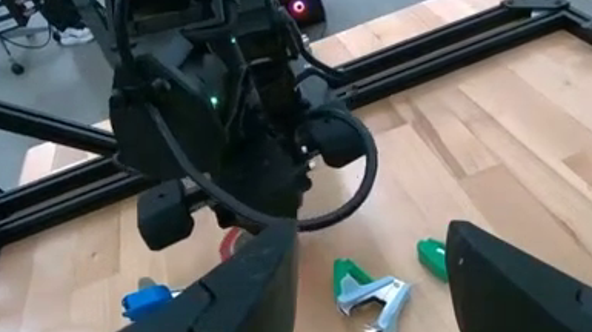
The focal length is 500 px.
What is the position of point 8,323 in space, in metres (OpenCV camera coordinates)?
(-0.265, 0.146, 0.481)

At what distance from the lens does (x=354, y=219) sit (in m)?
0.459

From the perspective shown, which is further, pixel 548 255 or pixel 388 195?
pixel 388 195

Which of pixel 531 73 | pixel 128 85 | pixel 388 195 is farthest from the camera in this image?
pixel 531 73

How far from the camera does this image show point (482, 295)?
85mm

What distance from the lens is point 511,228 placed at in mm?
404

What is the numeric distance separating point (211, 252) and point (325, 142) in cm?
17.3

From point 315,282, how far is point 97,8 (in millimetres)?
1592

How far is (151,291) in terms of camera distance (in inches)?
16.29

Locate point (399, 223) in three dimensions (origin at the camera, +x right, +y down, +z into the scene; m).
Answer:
(0.092, 0.051, 0.440)

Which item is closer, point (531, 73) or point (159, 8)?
point (159, 8)

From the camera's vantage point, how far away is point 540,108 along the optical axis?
497 mm

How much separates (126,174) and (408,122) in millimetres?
320

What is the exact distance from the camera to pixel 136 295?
0.409m

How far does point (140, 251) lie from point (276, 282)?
454mm

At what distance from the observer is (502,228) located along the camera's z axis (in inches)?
16.00

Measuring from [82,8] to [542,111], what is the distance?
5.327 feet

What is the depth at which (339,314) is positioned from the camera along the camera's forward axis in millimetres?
391

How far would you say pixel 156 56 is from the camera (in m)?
0.268

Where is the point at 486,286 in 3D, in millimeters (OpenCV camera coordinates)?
(33, 21, 83)

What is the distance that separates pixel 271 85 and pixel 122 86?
114 mm

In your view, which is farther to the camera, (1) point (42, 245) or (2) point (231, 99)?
(1) point (42, 245)

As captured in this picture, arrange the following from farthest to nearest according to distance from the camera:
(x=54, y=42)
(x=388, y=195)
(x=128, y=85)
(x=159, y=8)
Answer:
1. (x=54, y=42)
2. (x=388, y=195)
3. (x=159, y=8)
4. (x=128, y=85)
